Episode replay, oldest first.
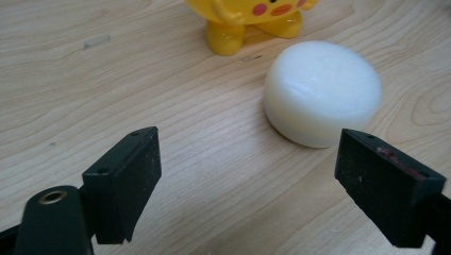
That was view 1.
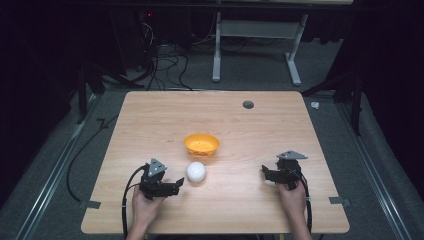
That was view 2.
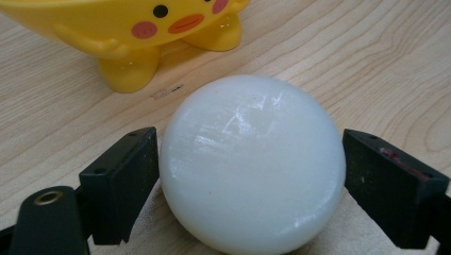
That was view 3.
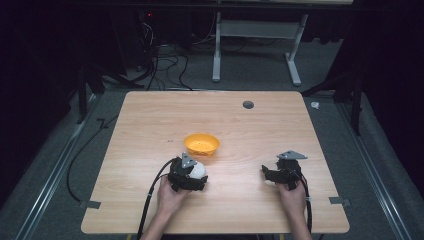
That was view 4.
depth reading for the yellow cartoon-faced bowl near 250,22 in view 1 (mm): 161
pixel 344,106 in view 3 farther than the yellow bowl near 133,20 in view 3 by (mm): 40
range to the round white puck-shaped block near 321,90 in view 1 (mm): 124
